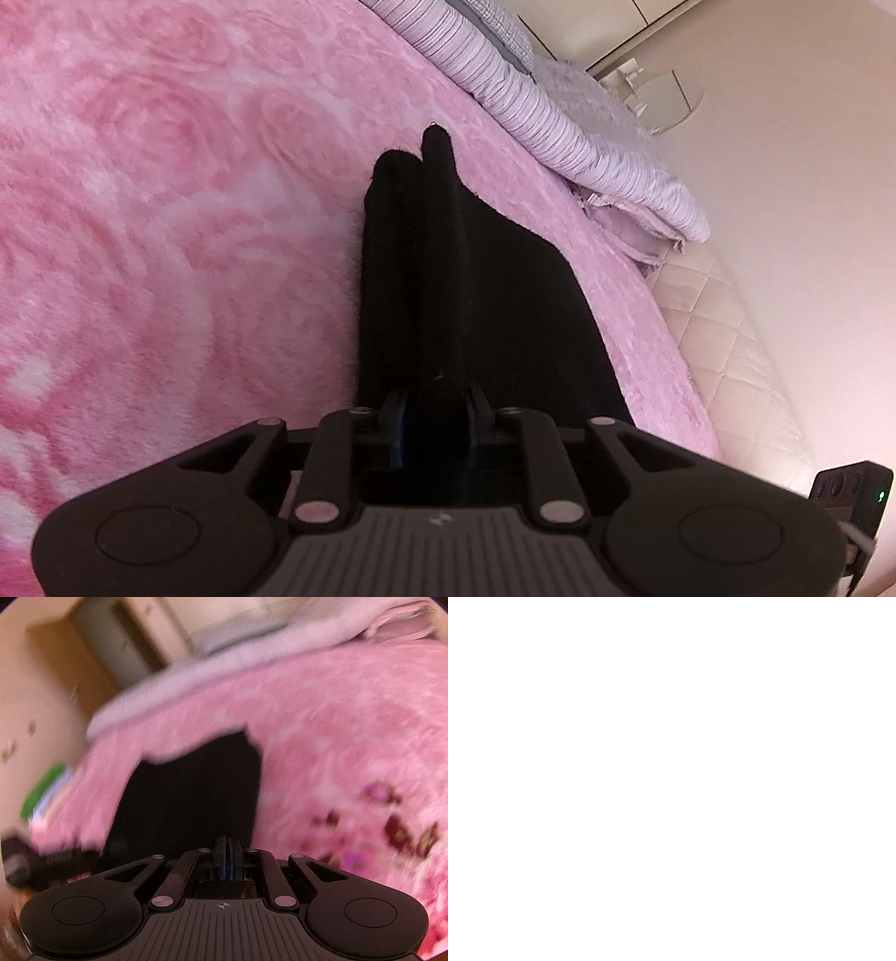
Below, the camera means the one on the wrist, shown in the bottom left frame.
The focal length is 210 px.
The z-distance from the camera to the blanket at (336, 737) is 27.7 cm.
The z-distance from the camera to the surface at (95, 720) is 102.2 cm.
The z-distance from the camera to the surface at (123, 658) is 281.6 cm.
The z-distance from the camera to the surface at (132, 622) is 239.1 cm.
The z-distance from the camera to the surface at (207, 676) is 73.5 cm.
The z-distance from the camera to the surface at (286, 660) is 62.4 cm.
